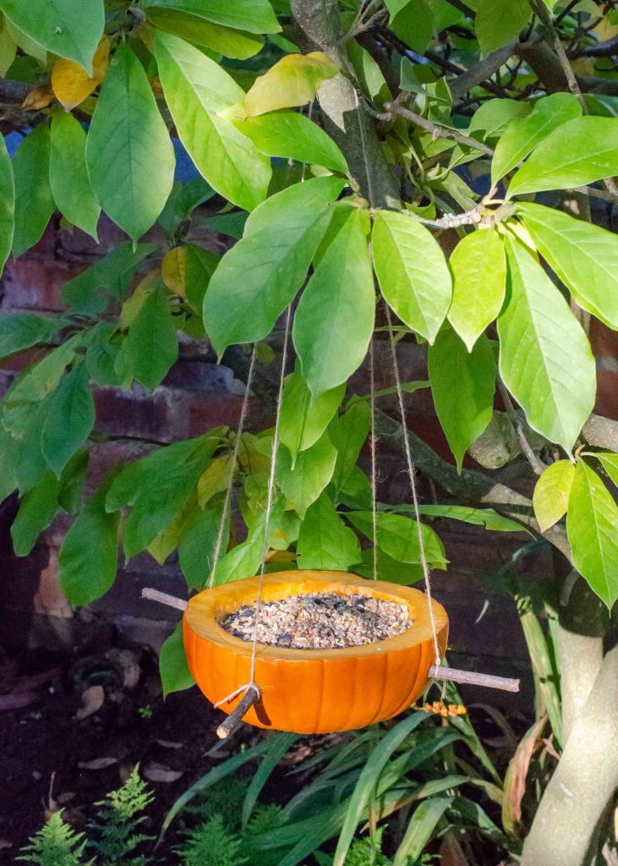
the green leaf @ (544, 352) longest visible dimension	15.1 centimetres
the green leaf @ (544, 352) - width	6.2 centimetres
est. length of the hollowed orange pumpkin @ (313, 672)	20.1 centimetres
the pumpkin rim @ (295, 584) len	22.7 centimetres
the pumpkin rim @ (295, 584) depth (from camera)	114.5 centimetres
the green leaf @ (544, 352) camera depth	85.1 centimetres
